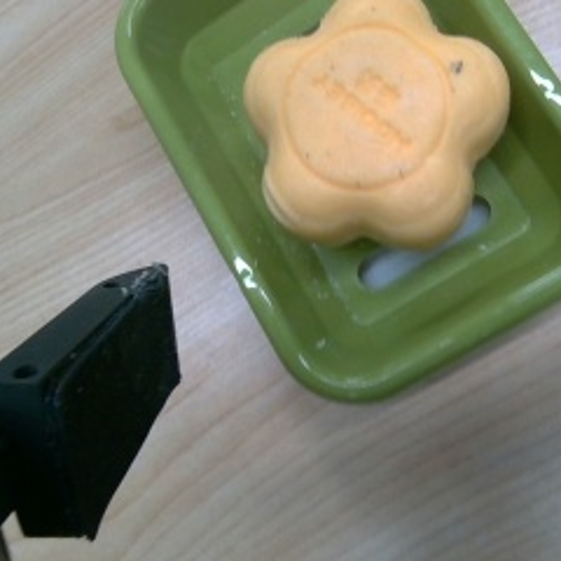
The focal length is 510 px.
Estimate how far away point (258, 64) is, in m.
0.119
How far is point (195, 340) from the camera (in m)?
0.170
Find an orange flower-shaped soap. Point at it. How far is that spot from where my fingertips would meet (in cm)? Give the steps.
Where the fingertips would meet: at (393, 289), depth ~ 11.2 cm
Orange flower-shaped soap: at (377, 97), depth ~ 11.3 cm
Ahead = object depth - fingertip depth = 11.3 - 11.2 = 0.1 cm
Right of the fingertips ~ -0.3 cm
Down from the fingertips ~ -4.3 cm
Straight-line distance = sqrt(ahead**2 + right**2 + down**2) = sqrt(0.1**2 + (-0.3)**2 + (-4.3)**2) = 4.3 cm
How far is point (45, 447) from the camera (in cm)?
6.3
